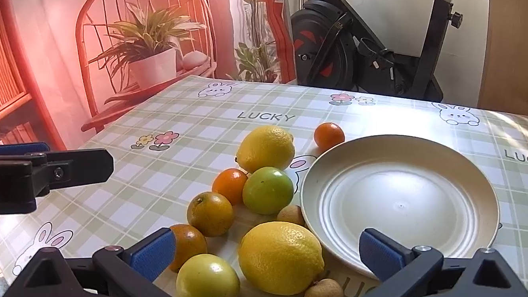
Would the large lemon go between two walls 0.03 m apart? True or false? False.
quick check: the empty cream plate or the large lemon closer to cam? The large lemon.
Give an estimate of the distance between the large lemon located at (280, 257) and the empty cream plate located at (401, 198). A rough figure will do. 0.15 m.
